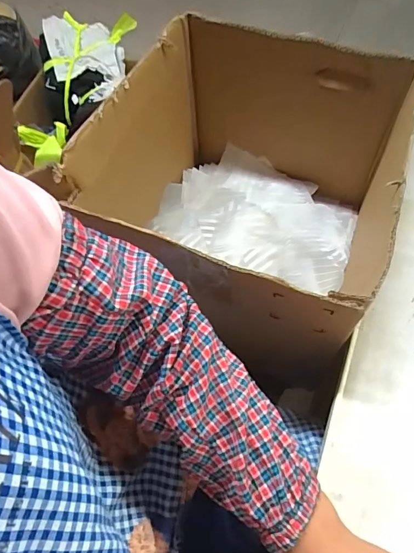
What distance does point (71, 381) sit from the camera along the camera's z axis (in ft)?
1.130

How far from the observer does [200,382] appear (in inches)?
11.28

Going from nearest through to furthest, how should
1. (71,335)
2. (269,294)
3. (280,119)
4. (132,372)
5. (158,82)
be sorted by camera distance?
(71,335) < (132,372) < (269,294) < (158,82) < (280,119)

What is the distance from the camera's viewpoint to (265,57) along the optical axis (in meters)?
0.598

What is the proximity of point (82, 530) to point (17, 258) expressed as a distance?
0.499 feet

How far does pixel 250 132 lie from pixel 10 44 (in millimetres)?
1316

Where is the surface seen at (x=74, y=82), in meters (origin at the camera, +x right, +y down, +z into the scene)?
(-0.451, -0.658, 1.431)

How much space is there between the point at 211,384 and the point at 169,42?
490 mm

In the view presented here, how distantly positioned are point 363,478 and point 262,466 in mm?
127

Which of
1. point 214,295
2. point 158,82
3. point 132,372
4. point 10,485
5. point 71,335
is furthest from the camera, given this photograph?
point 158,82

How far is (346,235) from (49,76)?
1.278 metres

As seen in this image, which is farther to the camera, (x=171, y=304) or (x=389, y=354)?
(x=389, y=354)

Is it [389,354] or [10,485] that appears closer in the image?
[10,485]

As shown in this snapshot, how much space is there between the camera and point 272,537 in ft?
0.915

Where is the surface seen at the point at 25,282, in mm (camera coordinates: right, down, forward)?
(-96, 4, 220)

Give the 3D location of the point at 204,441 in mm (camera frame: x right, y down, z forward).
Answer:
(-1, 120, 288)

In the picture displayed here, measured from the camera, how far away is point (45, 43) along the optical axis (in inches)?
58.22

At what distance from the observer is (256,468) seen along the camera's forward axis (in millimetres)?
288

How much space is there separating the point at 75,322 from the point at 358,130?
1.891 ft

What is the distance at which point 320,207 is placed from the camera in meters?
0.735

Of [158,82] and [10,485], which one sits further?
[158,82]

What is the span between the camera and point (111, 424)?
374 millimetres

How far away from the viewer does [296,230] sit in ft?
2.281
